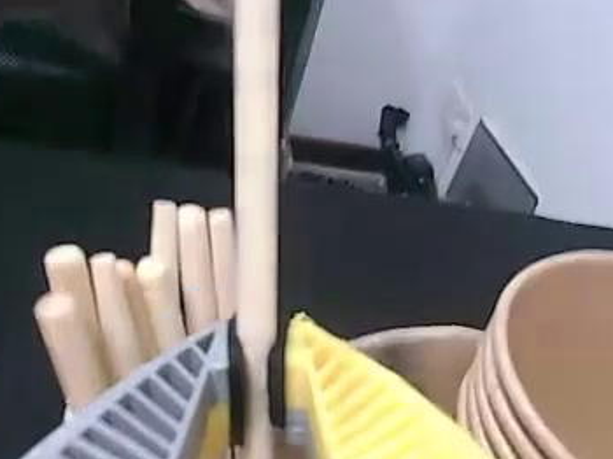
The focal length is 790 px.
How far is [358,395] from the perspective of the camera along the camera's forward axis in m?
0.109

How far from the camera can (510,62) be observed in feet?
4.939

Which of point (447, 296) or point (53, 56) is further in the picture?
point (53, 56)

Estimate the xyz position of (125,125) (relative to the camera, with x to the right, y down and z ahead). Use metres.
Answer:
(-0.167, -0.096, 0.728)

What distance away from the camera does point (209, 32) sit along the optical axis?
0.750 metres

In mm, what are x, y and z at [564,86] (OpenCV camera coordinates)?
(445, -247, 1376)

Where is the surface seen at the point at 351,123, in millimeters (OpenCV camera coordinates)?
(100, -236, 1766)

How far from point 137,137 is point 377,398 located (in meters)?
0.664

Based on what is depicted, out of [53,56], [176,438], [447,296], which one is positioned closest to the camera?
[176,438]

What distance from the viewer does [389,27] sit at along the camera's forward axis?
1.690m

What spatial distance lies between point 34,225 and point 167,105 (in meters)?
0.365

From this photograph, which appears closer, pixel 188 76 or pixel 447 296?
pixel 447 296

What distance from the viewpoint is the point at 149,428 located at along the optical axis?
0.100m

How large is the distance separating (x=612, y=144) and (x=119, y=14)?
2.920ft

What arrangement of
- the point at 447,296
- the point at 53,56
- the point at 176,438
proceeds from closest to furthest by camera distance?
the point at 176,438 → the point at 447,296 → the point at 53,56

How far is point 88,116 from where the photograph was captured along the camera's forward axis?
70.8 centimetres

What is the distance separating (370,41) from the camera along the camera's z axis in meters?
1.700

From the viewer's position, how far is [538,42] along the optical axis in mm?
1440

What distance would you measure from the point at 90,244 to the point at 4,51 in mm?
321

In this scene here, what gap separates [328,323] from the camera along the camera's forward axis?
1.343 feet

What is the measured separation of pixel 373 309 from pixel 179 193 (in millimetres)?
133

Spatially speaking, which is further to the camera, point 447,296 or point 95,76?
point 95,76

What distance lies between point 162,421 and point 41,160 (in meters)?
0.386
